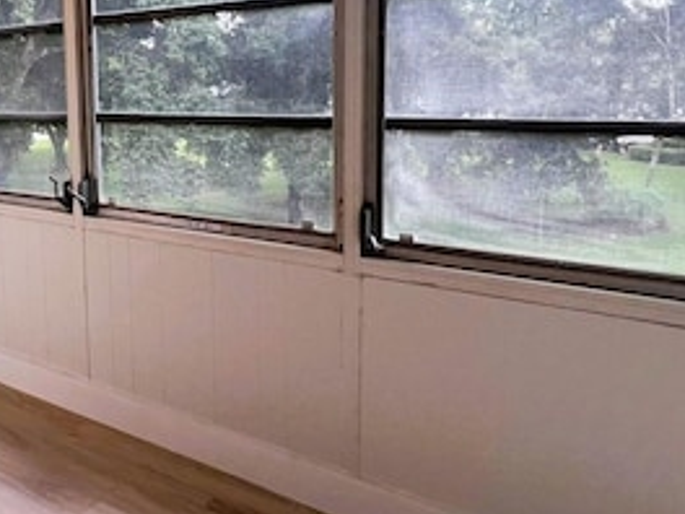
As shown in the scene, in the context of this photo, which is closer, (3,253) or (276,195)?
(276,195)

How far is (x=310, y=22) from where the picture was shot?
2054 millimetres

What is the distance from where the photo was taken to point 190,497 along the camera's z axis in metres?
2.30

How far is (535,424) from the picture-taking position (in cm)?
200

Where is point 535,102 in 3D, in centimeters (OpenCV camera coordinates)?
(46, -41, 187)

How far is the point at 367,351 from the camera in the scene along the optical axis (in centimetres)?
214

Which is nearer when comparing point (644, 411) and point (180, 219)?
point (644, 411)

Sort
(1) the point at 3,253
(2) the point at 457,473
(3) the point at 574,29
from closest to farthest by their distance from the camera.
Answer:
(3) the point at 574,29
(2) the point at 457,473
(1) the point at 3,253

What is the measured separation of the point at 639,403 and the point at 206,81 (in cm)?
150

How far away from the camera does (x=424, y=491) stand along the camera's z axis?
217 cm

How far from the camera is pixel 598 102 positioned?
1.82 meters

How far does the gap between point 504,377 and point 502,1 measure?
0.98 meters

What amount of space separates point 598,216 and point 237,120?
1.06 meters

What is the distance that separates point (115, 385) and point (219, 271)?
0.73 m

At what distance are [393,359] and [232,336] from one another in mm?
551

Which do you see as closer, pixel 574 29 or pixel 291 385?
pixel 574 29

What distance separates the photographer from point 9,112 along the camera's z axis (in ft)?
8.86

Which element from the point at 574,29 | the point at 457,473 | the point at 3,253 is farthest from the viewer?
the point at 3,253

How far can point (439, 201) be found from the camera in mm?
2019

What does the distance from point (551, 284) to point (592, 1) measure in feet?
2.29

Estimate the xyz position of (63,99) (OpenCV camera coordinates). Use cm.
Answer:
(-112, -63, 252)

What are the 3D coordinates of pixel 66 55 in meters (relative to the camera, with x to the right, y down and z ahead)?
(-1.07, -0.78, 2.41)

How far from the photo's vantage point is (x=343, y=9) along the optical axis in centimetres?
194
